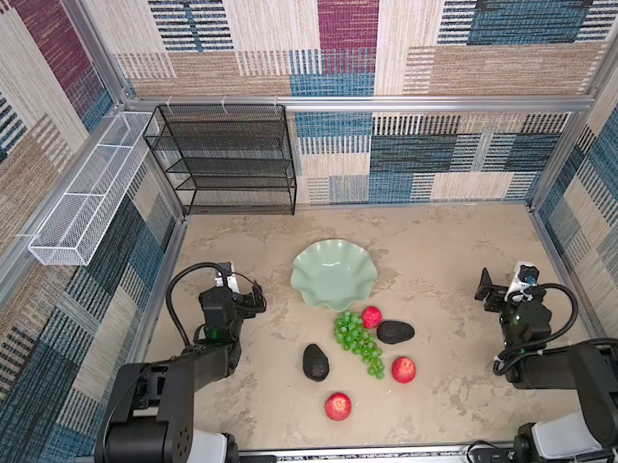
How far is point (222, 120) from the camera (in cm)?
101.7
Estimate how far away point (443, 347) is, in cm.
93.1
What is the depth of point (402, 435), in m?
0.802
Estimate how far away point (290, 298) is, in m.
1.019
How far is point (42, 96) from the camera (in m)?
0.708
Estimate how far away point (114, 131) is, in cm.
88.9
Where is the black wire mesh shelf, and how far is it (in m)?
(218, 158), 1.126 m
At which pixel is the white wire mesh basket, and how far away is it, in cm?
(70, 236), 71.2 cm
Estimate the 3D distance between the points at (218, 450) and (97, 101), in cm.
81.8
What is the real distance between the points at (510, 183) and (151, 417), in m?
1.166
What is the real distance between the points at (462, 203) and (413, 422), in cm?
74.1
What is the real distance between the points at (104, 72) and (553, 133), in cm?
118.7
